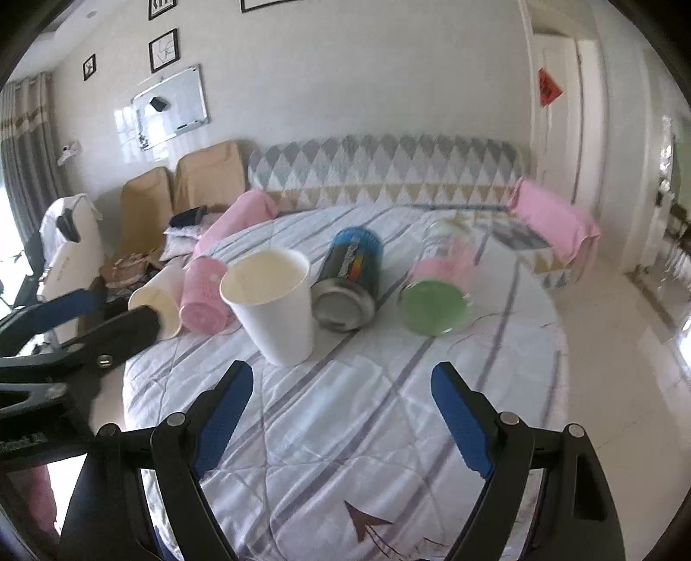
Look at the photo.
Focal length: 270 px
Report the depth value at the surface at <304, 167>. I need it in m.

about 1.233 metres

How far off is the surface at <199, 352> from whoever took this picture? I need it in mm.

about 246 millimetres

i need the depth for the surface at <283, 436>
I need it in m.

about 0.172 metres

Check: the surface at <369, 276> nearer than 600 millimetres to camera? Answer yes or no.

yes

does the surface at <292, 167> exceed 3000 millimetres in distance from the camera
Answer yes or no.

no

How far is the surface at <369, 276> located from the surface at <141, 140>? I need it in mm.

about 1955 millimetres

